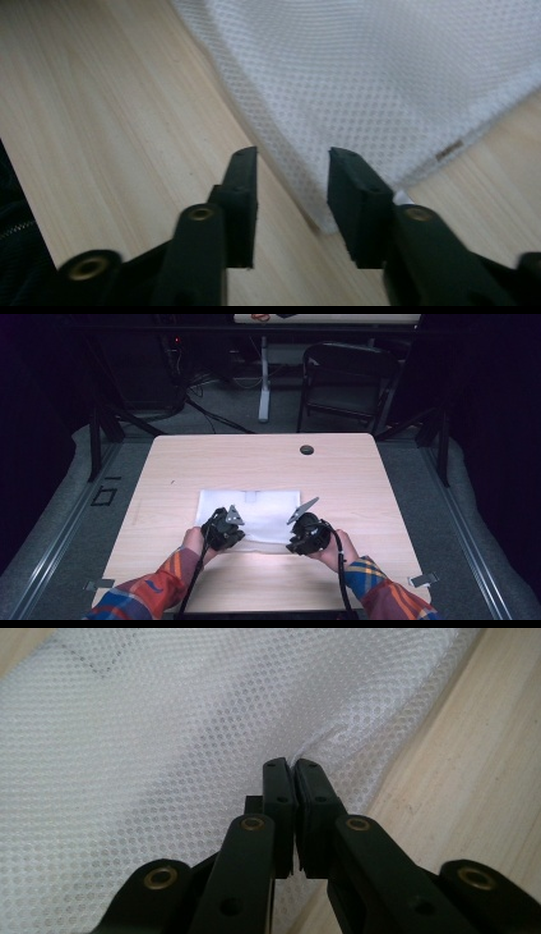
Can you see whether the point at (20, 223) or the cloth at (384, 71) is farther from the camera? point at (20, 223)
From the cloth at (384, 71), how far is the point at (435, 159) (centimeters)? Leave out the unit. 5.7
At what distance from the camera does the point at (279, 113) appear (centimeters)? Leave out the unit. 15.9
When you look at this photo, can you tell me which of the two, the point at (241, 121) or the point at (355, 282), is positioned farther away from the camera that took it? point at (241, 121)
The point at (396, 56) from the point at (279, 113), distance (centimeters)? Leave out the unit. 7.7
